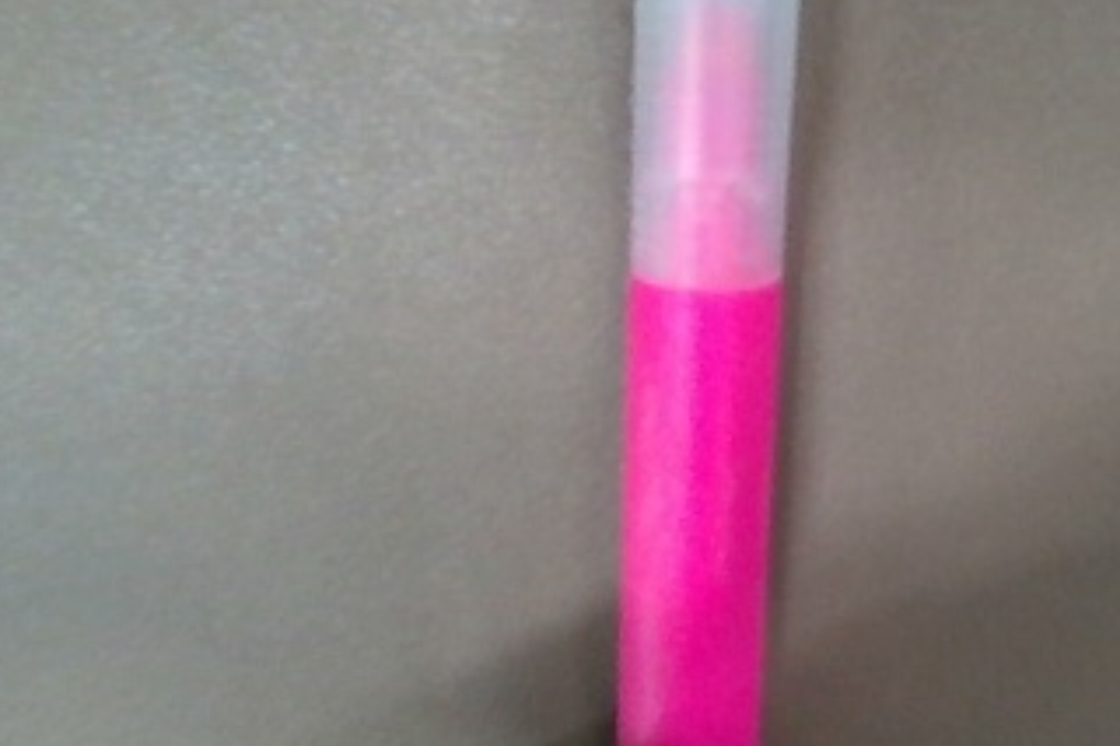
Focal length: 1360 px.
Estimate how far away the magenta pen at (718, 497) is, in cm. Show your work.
Real span ~ 1.5 cm
Edge pixels: (625, 494), (775, 500)
Apparent span = sqrt((775 - 625)**2 + (500 - 494)**2) = 150 px
Depth = focal length * real span / apparent span = 1360 * 1.5 / 150 = 13.6 cm
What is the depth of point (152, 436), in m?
0.153
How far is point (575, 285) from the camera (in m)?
0.142
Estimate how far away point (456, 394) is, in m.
0.147
